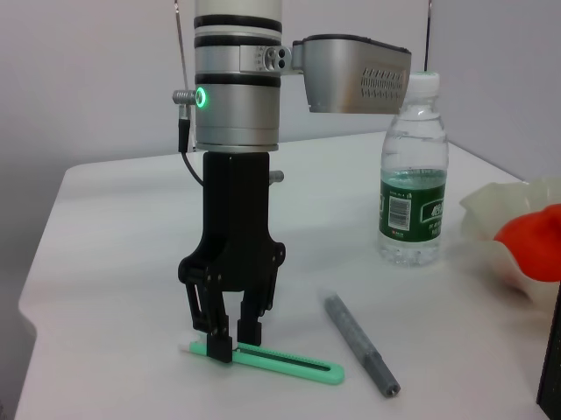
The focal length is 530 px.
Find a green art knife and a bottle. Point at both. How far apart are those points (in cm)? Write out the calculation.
Green art knife: pixel (279, 360), depth: about 38.8 cm
Bottle: pixel (414, 175), depth: about 48.0 cm
Offset in the image plane: about 18.6 cm
Depth offset = 48.0 - 38.8 = 9.2 cm
Straight-line distance = sqrt(offset in the image plane^2 + depth offset^2) = sqrt(18.6^2 + 9.2^2) = 20.8 cm
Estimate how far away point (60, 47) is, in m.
0.77
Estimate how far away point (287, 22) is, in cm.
83.4
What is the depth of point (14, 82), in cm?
77.2
